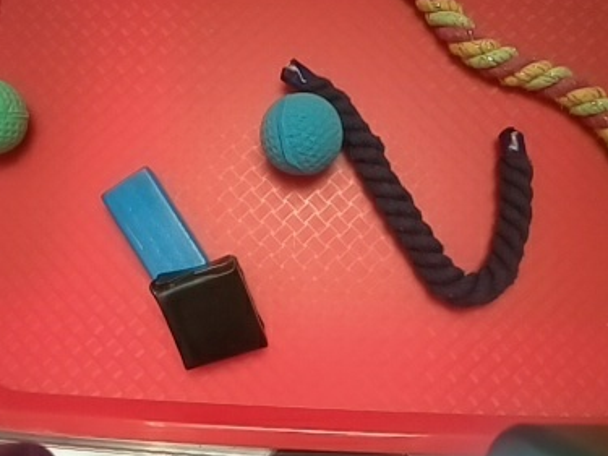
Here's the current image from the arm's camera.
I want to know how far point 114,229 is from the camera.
Roughly 11.6 in from the viewpoint.
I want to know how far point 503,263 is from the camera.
Roughly 11.4 in from the viewpoint.
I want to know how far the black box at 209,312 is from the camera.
Roughly 10.2 in from the viewpoint.
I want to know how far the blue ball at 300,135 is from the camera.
Roughly 10.7 in from the viewpoint.
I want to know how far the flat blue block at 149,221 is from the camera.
Roughly 11.0 in from the viewpoint.
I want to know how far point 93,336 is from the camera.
Roughly 11.2 in from the viewpoint.
